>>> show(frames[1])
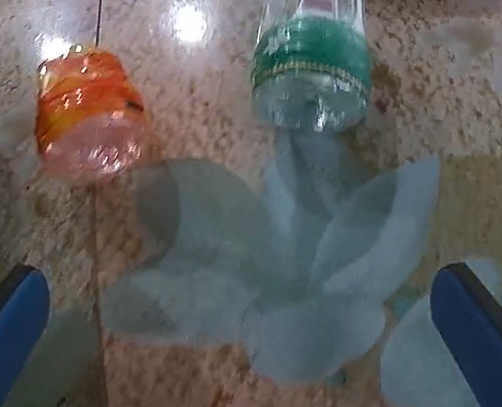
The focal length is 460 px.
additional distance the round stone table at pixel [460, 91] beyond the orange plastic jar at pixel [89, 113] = 1.8 in
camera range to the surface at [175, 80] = 11.1 in
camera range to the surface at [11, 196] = 10.8 in
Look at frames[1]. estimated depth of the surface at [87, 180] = 10.0 in
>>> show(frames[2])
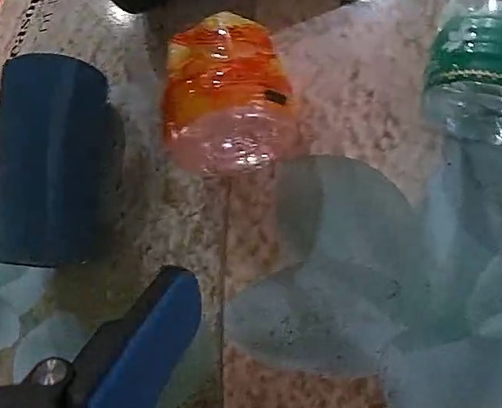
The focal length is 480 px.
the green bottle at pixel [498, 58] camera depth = 6.1 in
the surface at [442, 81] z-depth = 6.7 in
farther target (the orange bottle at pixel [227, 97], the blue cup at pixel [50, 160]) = The blue cup
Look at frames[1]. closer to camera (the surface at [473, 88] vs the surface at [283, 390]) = The surface at [283, 390]
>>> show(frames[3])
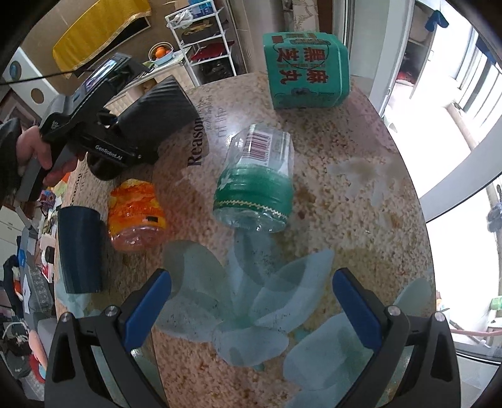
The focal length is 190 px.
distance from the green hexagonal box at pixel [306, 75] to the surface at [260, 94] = 4.2 in
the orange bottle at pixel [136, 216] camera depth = 5.9 in
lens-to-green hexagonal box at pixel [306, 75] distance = 6.1 in
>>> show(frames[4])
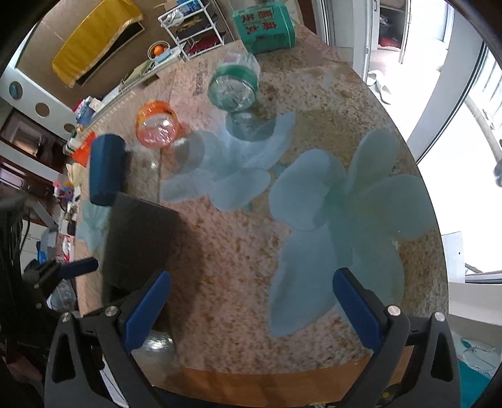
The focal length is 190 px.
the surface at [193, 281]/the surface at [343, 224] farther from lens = The surface at [193, 281]
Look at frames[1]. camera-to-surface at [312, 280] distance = 9.3 in
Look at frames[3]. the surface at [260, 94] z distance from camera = 9.7 in
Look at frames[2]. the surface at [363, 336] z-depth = 8.4 in
